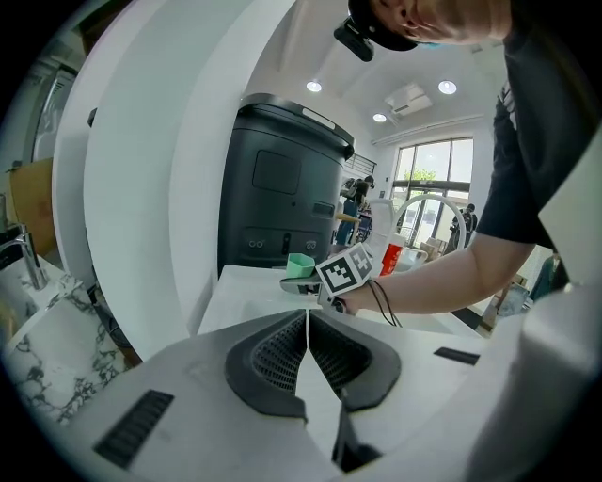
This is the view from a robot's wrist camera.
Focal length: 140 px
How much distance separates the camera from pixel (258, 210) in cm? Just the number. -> 45.4
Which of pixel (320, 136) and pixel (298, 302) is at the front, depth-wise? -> pixel (298, 302)
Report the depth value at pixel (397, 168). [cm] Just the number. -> 501.2
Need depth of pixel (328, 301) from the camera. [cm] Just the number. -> 26.5
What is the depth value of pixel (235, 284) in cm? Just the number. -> 32.8
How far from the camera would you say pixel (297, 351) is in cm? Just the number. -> 8.8
